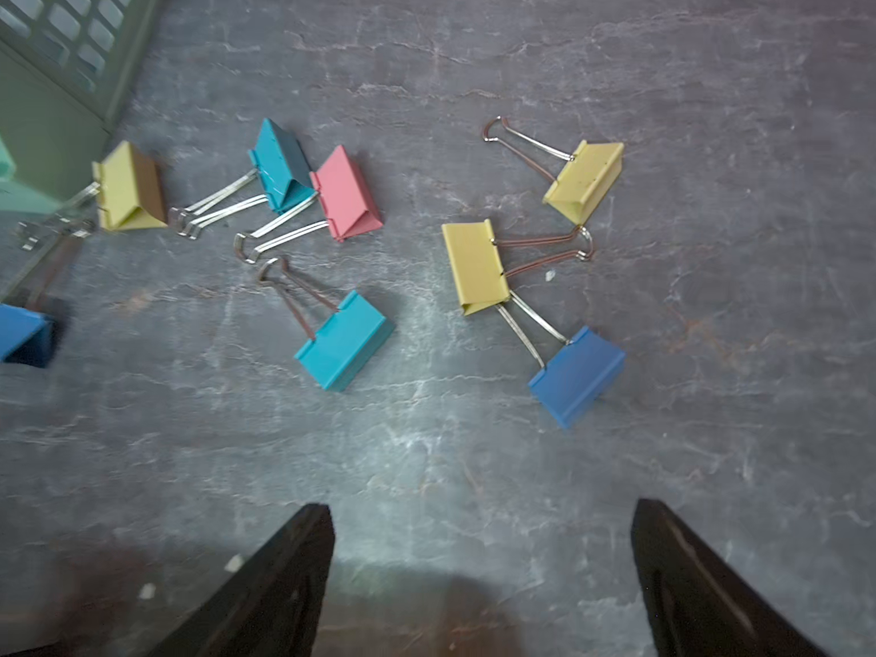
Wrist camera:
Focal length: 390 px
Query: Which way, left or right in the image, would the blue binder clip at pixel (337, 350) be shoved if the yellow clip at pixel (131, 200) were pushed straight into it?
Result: right
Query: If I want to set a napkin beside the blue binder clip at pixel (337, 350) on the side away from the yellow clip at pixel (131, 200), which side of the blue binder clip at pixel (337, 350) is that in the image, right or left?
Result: right
